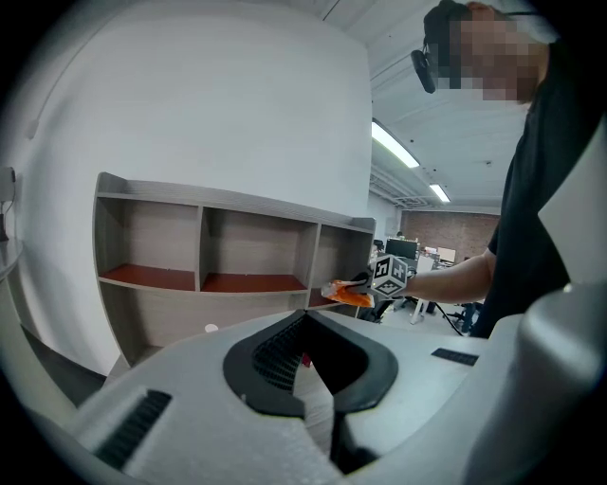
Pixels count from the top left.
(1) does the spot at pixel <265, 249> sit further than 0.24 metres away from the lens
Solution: Yes.
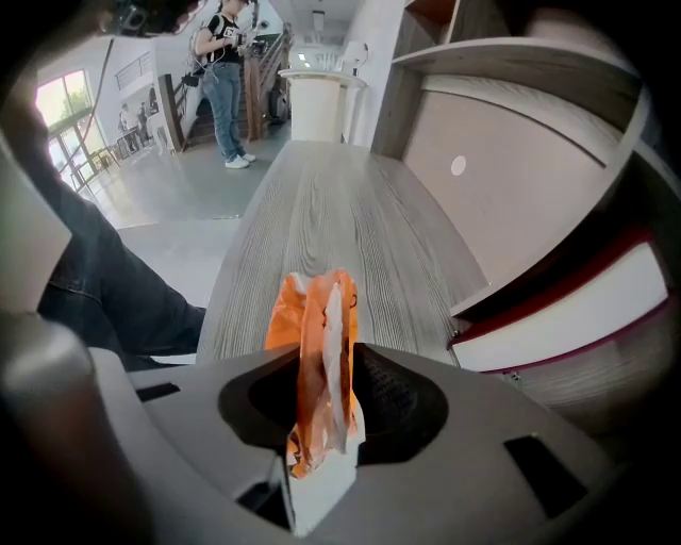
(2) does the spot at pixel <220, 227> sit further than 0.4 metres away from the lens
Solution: Yes.
